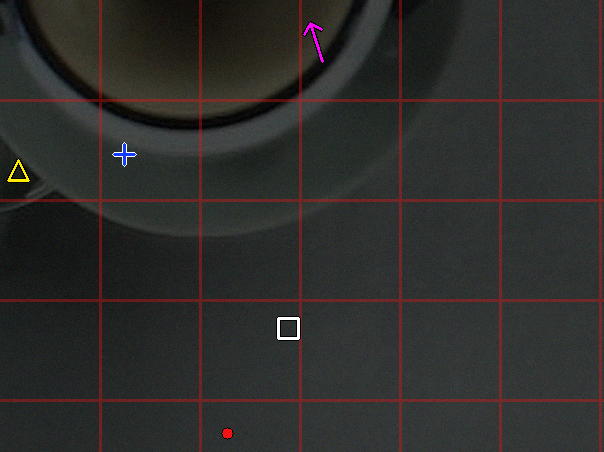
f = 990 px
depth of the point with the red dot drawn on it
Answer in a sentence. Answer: From where the picture was taken, the point with the red dot drawn on it is about 48.9 centimeters away.
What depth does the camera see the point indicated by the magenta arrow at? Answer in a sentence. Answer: The point indicated by the magenta arrow is at a depth of 10.8 centimeters.
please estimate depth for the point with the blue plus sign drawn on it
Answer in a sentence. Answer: In camera coordinates, the point with the blue plus sign drawn on it has a depth of 12.0 centimeters.
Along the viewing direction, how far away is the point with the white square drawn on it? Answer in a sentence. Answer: The scene depth at the point with the white square drawn on it is 47.8 centimeters.
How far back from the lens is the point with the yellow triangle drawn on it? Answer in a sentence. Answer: The camera sees the point with the yellow triangle drawn on it at a depth of 33.1 centimeters.
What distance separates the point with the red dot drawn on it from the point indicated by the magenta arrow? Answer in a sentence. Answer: Straight-line distance, the point with the red dot drawn on it to the point indicated by the magenta arrow: 40.2 centimeters.
